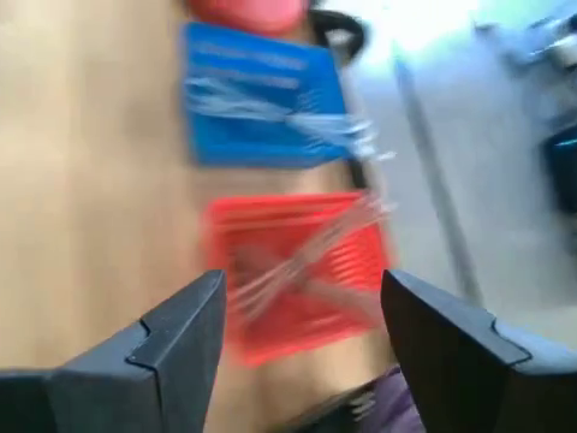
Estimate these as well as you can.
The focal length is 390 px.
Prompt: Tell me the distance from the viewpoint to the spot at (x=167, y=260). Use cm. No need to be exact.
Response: Roughly 30cm from the viewpoint.

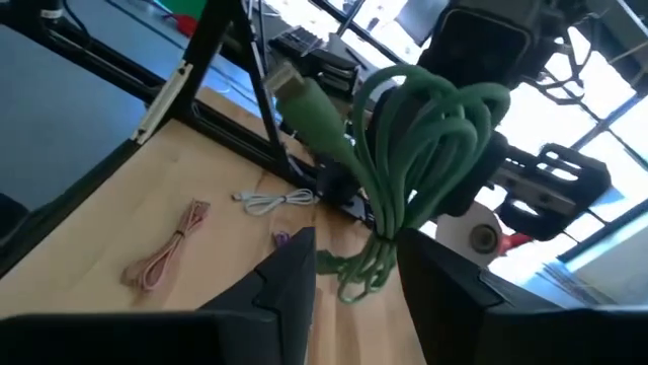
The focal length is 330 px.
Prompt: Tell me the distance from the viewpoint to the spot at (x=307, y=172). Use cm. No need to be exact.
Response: Roughly 70cm from the viewpoint.

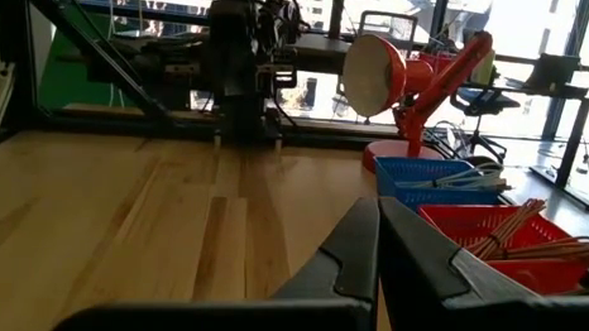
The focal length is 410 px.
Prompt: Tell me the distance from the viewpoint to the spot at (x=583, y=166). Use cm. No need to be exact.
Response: Roughly 340cm from the viewpoint.

